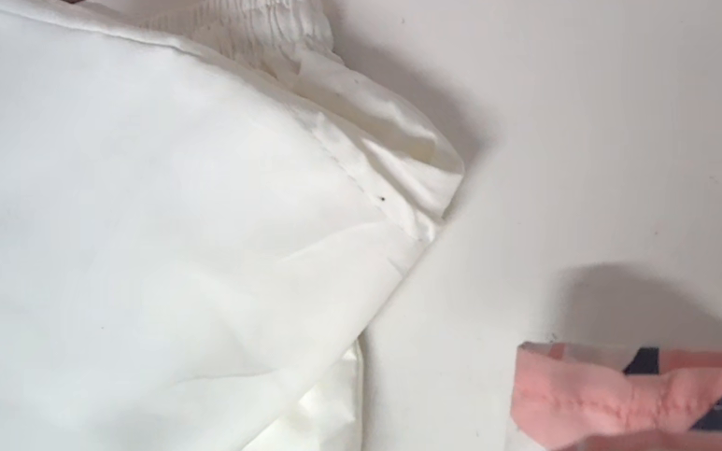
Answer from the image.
Tell me the distance between the camera and pixel column 217, row 119. Round it. Spell it out.
Answer:
twenty-two centimetres
Which of pixel column 658, row 17 or pixel column 117, row 123 is the shorter distance from the camera?
Answer:
pixel column 658, row 17
Work out which of pixel column 286, row 345 and pixel column 700, row 161 is closer to the camera.
Answer:
pixel column 700, row 161
